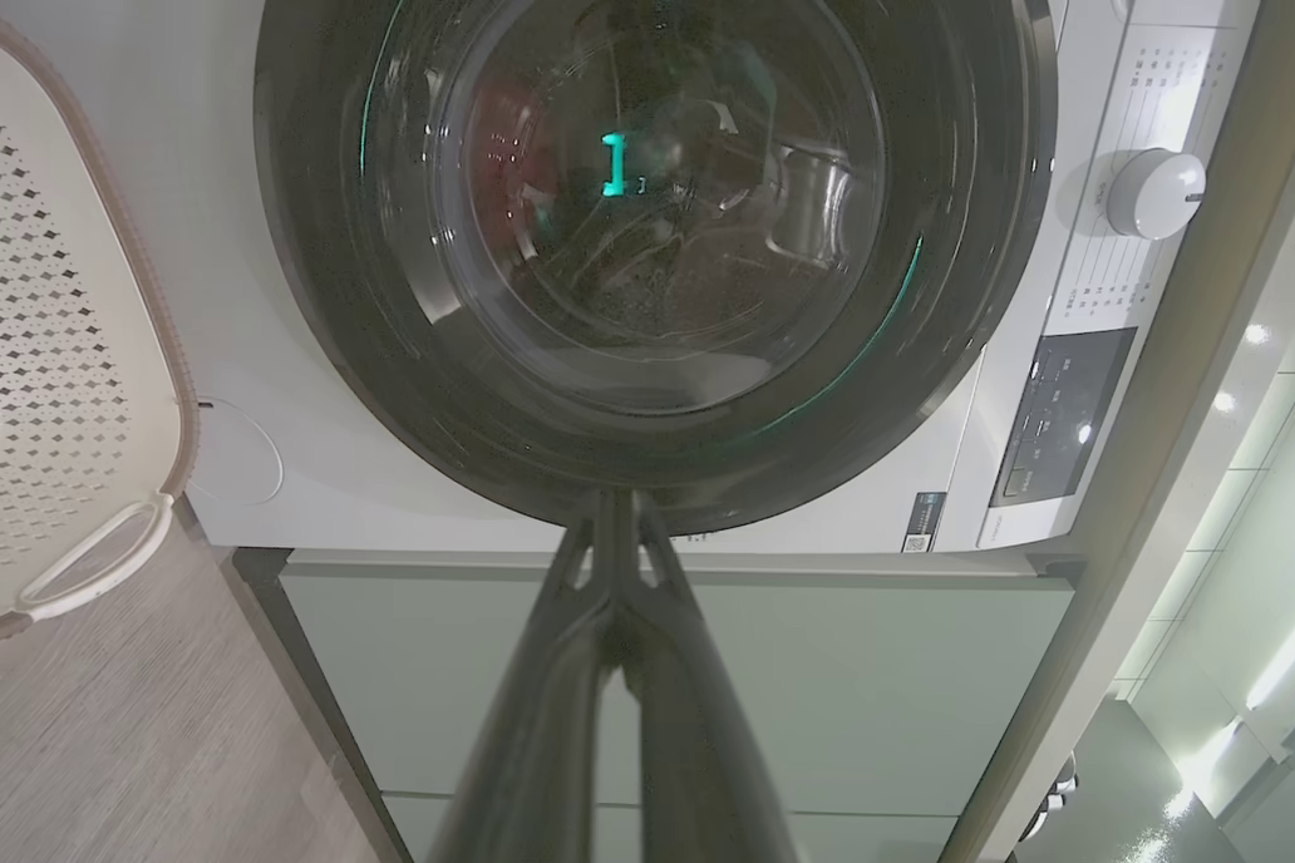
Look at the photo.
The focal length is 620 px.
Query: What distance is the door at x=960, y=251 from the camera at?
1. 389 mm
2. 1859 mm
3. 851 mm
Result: 1.
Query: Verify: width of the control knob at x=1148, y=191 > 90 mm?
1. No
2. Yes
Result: 1.
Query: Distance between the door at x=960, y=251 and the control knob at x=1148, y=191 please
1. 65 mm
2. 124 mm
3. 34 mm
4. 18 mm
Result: 2.
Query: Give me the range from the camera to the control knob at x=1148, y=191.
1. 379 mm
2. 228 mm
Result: 1.
